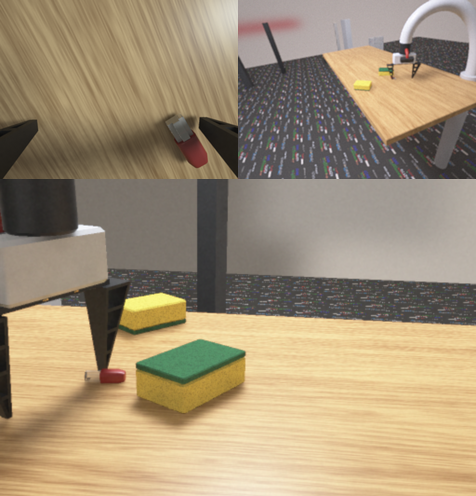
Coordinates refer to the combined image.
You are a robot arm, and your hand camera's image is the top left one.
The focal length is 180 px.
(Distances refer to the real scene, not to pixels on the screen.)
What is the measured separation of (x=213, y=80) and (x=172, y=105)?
0.104 ft

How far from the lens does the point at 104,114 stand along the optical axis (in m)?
0.126

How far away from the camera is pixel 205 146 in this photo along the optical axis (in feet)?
0.437

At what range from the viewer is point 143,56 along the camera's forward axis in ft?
0.386

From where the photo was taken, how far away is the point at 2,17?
0.110 metres

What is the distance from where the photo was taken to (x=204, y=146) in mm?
133

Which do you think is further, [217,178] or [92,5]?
[217,178]

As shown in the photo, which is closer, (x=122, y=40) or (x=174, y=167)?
(x=122, y=40)

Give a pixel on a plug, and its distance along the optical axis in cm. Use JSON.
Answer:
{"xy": [187, 141], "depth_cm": 11.8}

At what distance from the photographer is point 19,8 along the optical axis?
0.110 metres

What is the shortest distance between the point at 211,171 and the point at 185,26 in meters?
0.109

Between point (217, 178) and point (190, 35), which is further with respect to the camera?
point (217, 178)

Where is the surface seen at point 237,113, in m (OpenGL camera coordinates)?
(0.084, -0.017, -0.128)

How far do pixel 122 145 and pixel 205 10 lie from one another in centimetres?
10.5

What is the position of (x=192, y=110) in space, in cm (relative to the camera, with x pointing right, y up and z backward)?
(5.2, -1.5, -12.7)

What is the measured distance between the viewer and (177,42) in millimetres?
116

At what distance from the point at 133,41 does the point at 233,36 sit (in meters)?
0.065

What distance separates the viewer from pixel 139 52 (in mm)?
117
